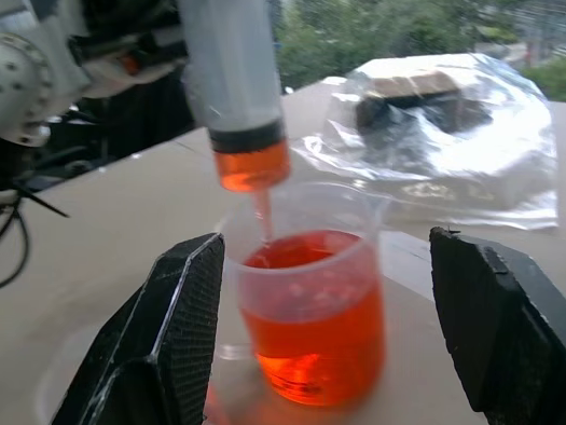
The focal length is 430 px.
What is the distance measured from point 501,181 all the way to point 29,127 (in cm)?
37.3

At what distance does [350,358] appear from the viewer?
22.9 centimetres

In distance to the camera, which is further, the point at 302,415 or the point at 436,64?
the point at 436,64

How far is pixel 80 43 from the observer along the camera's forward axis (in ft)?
0.65

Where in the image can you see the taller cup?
(312, 298)

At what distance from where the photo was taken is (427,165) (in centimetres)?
41.3

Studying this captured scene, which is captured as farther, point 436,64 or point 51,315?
point 436,64

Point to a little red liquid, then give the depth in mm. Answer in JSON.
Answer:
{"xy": [250, 165], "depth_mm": 198}

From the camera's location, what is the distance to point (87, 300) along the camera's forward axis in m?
0.36

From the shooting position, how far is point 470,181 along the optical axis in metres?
0.38

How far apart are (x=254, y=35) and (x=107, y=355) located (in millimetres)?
153

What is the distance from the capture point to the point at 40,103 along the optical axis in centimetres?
27.5

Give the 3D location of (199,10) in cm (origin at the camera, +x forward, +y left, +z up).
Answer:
(17.3, 3.3, 8.1)

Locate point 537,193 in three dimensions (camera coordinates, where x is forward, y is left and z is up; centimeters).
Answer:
(36.0, -21.6, 1.6)

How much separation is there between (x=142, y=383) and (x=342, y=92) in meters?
0.52

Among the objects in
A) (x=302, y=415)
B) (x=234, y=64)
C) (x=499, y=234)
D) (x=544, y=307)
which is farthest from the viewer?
(x=499, y=234)

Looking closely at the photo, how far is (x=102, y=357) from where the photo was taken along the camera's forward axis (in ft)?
0.20

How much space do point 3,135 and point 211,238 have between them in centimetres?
25.0

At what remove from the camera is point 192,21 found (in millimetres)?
177
